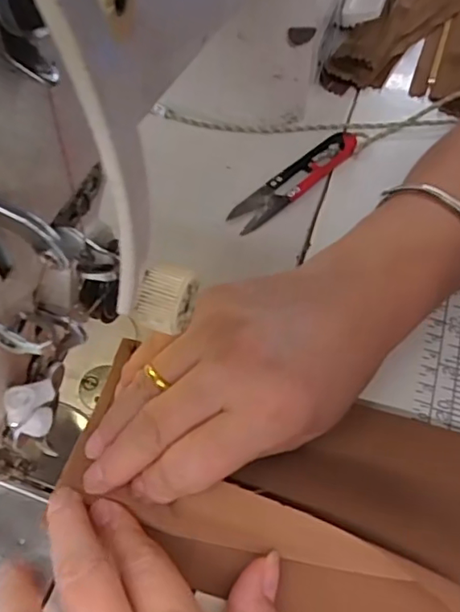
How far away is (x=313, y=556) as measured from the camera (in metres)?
0.239

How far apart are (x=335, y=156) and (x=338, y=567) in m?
0.245

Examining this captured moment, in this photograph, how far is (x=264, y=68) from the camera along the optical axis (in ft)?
1.173

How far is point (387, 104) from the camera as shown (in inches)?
16.56

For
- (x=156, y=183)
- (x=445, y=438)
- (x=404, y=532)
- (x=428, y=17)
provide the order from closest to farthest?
1. (x=404, y=532)
2. (x=445, y=438)
3. (x=156, y=183)
4. (x=428, y=17)

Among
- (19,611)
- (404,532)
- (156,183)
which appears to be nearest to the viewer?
(19,611)

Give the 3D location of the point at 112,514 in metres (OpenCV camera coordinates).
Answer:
(-0.050, 0.088, 0.243)

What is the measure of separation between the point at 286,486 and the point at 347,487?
2.7 centimetres

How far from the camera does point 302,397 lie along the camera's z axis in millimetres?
214

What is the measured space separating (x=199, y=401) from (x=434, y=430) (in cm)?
12.1

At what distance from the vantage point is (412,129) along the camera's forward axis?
39.1 centimetres

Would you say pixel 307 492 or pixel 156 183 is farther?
pixel 156 183

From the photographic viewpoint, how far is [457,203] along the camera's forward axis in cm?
27.6

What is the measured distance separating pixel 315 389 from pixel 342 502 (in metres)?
0.067

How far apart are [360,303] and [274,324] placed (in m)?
0.043

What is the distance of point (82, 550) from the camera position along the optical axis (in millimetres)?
205

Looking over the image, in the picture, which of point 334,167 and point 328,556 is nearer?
point 328,556

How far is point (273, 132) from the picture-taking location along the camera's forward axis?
39.3 centimetres

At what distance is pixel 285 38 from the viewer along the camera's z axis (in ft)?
1.113

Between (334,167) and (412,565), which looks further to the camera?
(334,167)

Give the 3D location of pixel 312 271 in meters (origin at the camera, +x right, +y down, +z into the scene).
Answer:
(0.037, -0.016, 0.261)

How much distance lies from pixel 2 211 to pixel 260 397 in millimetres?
123

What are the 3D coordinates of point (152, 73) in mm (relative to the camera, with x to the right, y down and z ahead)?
(-22, -67, 160)
